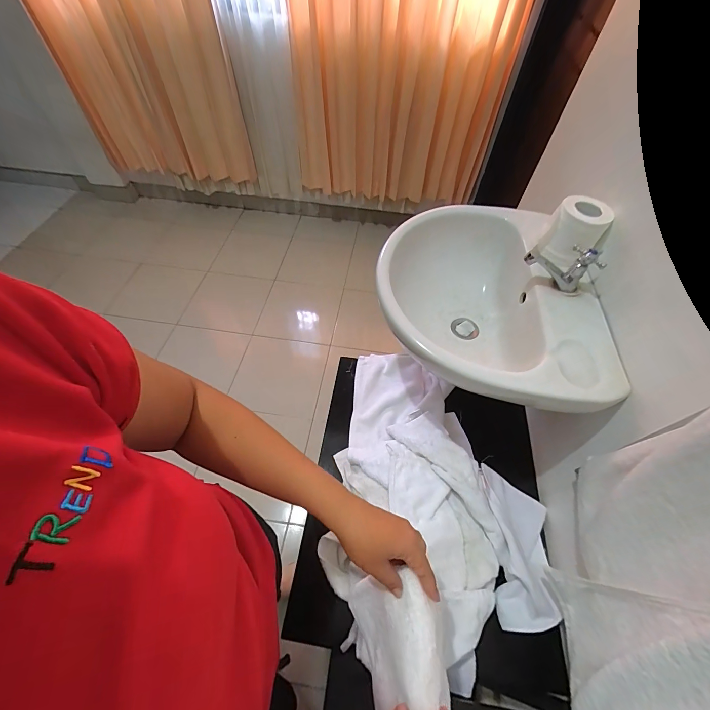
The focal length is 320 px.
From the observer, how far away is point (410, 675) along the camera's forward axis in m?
0.33

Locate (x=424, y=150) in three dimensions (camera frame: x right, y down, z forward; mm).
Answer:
(368, -1082, 1709)

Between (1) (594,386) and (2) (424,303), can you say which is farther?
(2) (424,303)

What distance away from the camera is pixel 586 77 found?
2.604 feet

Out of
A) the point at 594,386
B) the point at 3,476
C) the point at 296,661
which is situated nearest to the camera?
the point at 3,476

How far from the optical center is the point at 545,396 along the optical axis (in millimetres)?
509

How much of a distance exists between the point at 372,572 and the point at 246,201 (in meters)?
2.29

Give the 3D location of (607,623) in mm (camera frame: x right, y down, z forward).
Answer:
(341, 363, 437)

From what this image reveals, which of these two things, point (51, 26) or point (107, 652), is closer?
point (107, 652)

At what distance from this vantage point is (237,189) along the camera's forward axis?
6.759 feet

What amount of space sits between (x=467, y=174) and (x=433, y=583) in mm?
1976

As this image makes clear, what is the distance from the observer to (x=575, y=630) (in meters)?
0.51

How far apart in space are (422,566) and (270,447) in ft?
0.70

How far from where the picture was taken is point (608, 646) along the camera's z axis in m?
0.42

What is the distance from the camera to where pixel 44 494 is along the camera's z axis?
0.14 meters

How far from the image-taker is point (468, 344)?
74.6cm

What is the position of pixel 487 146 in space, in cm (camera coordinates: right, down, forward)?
(67.0, -105.5, 163.8)

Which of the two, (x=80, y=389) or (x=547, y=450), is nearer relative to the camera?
(x=80, y=389)

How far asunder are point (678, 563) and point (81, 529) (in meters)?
0.56

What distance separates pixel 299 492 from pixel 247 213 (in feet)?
7.45

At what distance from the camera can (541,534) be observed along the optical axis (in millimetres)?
661

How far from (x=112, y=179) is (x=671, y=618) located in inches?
118.02

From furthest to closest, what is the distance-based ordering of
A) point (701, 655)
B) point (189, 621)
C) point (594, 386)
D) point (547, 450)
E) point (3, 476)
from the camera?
point (547, 450) → point (594, 386) → point (701, 655) → point (189, 621) → point (3, 476)
